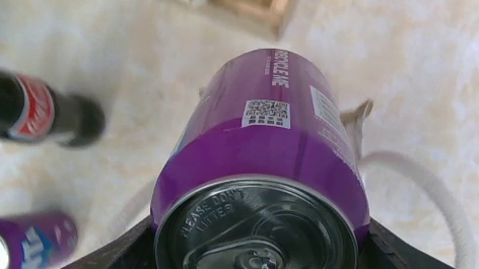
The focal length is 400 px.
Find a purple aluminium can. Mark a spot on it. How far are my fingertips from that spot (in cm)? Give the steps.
Where the fingertips would meet: pixel (266, 216), depth ≈ 14.9 cm
Purple aluminium can: pixel (259, 207), depth ≈ 10.1 cm
Forward = object depth − fingertip depth = 10.1 − 14.9 = -4.8 cm
Right of the fingertips ≈ -0.1 cm
Down from the fingertips ≈ -0.9 cm
Distance = √(forward² + right² + down²) = √((-4.8)² + (-0.1)² + (-0.9)²) = 4.9 cm
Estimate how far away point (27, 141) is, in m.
0.330
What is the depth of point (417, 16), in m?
0.453
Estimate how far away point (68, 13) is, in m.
0.453
